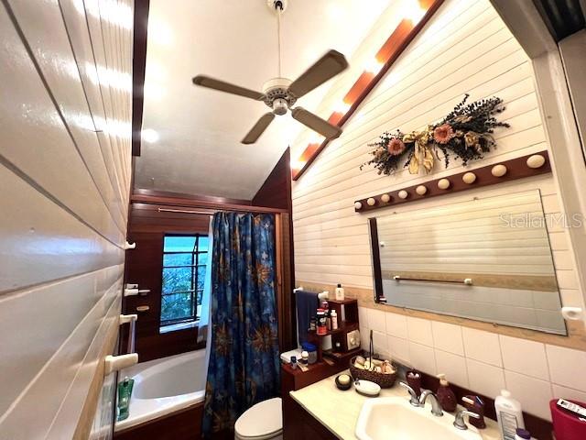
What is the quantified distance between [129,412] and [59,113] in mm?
2397

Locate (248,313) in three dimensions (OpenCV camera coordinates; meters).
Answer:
(-0.43, 0.91, 2.47)

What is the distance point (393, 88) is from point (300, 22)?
85cm

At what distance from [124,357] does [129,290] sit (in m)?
1.68

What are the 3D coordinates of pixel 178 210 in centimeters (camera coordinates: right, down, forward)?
(-107, -9, 236)

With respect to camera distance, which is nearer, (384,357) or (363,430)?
(363,430)

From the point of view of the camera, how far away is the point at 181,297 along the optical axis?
3.05 metres

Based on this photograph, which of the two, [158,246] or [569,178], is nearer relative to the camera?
[569,178]

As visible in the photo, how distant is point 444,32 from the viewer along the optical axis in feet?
5.16

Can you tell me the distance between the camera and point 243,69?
2.15m

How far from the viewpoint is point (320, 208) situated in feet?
8.04

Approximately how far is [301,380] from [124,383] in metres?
1.43

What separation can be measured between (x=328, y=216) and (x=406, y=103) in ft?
3.54

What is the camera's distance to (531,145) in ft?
3.89

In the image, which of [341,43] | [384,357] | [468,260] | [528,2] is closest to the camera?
[528,2]

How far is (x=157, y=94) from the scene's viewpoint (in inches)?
87.4

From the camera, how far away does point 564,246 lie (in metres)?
1.08

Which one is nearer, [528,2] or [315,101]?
[528,2]

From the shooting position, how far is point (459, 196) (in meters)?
1.44

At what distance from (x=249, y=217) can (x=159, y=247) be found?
1.10 metres

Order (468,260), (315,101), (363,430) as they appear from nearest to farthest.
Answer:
(363,430) → (468,260) → (315,101)

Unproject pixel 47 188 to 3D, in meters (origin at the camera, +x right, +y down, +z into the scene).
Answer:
(-0.22, -0.03, 0.23)

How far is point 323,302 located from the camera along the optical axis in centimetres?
200
